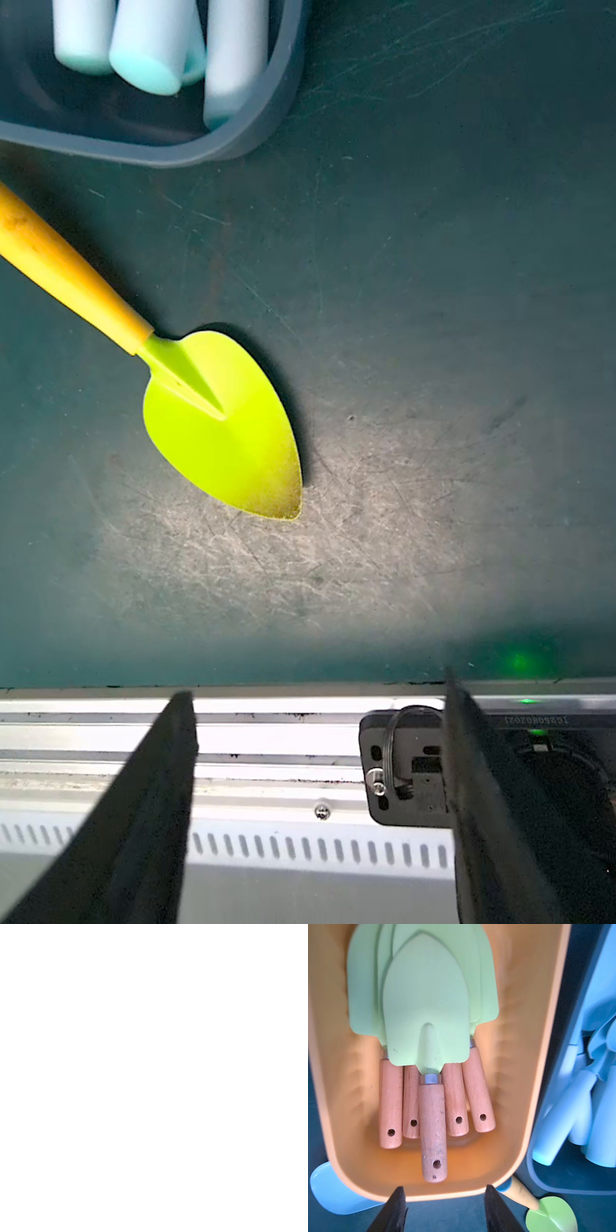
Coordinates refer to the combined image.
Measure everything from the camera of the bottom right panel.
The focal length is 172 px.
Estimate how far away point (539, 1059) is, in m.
0.129
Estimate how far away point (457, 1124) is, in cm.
16.7
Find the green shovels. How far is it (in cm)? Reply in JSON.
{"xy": [427, 1004], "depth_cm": 14.1}
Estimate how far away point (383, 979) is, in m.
0.131
